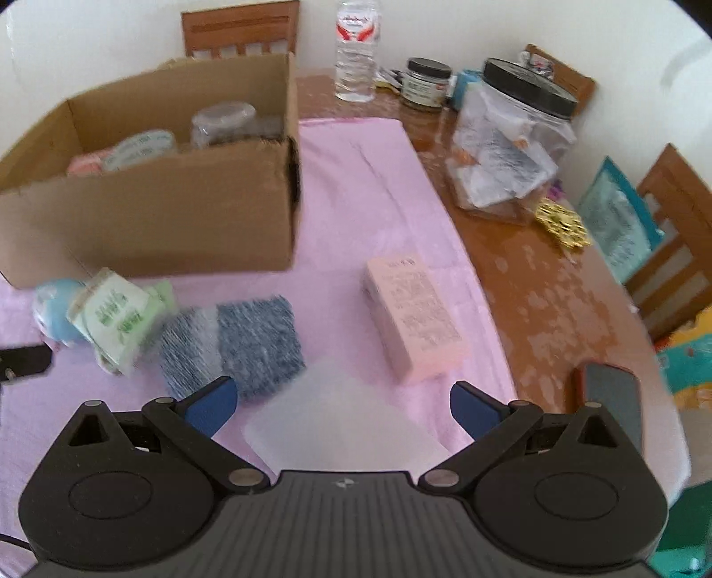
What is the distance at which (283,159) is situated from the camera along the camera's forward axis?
6.10 inches

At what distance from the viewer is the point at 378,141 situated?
35.4 cm

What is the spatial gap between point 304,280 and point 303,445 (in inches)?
4.42

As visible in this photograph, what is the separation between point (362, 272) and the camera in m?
0.238

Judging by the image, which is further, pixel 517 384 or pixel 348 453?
pixel 517 384

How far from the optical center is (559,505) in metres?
0.041

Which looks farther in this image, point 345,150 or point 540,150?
point 345,150

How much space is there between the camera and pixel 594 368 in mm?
195

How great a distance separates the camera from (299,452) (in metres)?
0.164

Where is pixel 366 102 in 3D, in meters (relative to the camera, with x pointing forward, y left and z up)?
(0.435, -0.032, 0.307)

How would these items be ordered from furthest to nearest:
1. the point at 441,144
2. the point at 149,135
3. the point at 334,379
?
the point at 441,144, the point at 149,135, the point at 334,379

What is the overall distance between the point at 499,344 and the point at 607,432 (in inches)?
6.18

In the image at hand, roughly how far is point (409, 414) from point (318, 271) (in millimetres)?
117

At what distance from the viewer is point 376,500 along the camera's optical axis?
1.98 inches

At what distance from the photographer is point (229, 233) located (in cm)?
19.2

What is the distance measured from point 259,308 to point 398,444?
0.352ft

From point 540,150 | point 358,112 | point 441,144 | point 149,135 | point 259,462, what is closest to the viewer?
point 259,462

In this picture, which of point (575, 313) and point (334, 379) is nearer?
point (334, 379)

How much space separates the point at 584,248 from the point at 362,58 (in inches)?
15.01

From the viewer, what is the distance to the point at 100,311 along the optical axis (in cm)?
15.6

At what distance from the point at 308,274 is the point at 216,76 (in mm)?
246

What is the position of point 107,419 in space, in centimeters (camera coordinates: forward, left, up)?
(6.7, 6.3, -3.0)

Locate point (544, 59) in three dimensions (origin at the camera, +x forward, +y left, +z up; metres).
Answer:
(0.277, -0.255, 0.314)
